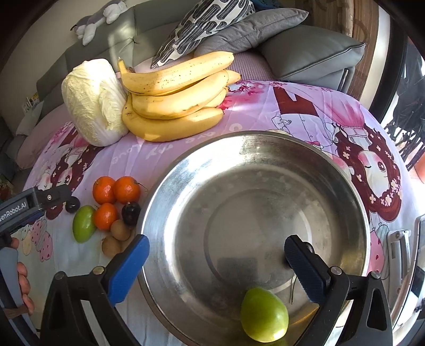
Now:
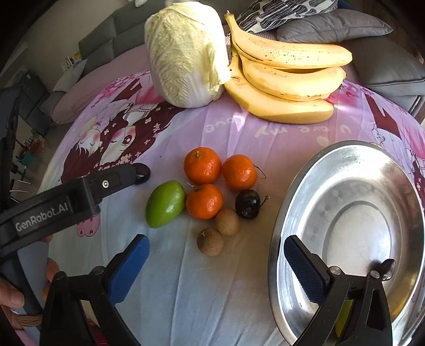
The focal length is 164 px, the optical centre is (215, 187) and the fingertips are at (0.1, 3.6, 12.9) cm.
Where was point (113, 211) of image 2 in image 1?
[59, 236]
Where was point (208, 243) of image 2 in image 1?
[105, 246]
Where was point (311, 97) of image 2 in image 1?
[189, 109]
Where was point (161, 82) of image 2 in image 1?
[79, 129]
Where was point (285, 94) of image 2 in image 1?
[164, 115]
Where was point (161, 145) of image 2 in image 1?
[86, 180]
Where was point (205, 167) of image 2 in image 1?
[102, 191]
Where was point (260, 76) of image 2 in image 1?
[141, 107]
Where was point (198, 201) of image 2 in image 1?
[97, 216]
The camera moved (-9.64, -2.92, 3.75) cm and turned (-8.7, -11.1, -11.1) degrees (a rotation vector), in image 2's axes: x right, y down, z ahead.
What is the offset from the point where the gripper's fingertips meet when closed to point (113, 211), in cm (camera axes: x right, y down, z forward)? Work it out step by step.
Match in image 1: (59, 236)
Lens distortion: too large to triangulate
Estimated depth ≈ 19.4 cm
Right of the camera ≈ -14.2 cm
Down from the camera ≈ 3.3 cm
Offset = (right, down, depth) - fingertips = (-14.2, 3.3, 19.4) - (0.1, 3.6, 12.9) = (-14.3, -0.3, 6.5) cm
If I closed now, would that point be between the fingertips? no
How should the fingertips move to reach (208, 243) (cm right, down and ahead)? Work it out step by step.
Match in image 1: (105, 246)
Lens distortion: too large to triangulate
Estimated depth ≈ 13.8 cm
Right of the camera ≈ -0.6 cm
Down from the camera ≈ 4.9 cm
Offset = (right, down, depth) - fingertips = (-0.6, 4.9, 13.8) - (0.1, 3.6, 12.9) = (-0.7, 1.3, 0.9) cm
If I closed now, would that point be between the fingertips? maybe
